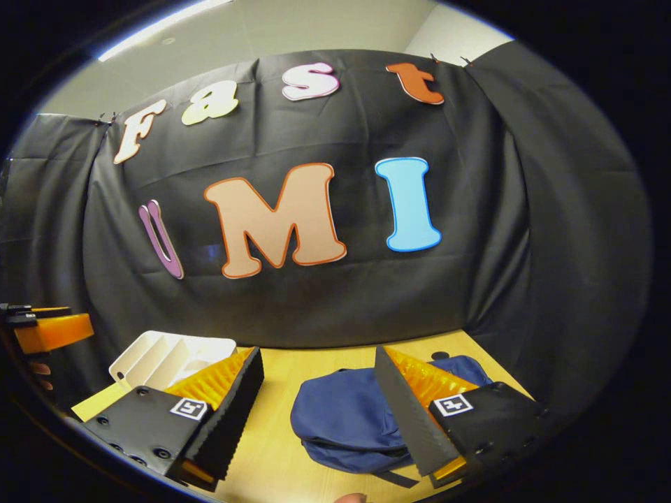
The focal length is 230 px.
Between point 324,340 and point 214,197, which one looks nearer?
point 214,197

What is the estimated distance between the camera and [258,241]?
601 mm

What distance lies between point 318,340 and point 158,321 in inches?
26.85

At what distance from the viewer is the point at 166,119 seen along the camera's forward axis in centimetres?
50.3

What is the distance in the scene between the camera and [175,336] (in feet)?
1.594

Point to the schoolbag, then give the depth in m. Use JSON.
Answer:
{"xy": [342, 419], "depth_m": 0.314}

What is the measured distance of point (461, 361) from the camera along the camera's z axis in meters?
0.403

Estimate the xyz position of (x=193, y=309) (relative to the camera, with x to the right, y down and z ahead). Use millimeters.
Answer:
(-531, 247, 690)

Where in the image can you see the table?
[275,454]

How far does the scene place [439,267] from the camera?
0.653 meters

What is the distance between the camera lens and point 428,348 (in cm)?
61.5

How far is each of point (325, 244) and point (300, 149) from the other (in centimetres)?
32.5

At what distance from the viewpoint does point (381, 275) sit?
66.0cm

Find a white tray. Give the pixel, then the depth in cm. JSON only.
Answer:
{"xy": [167, 356], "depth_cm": 39.7}

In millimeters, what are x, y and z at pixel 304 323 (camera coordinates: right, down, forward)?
(-100, 270, 696)

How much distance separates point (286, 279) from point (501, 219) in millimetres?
772

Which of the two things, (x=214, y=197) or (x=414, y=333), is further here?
(x=414, y=333)

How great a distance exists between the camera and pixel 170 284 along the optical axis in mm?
665

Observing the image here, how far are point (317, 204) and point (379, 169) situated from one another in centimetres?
22.4
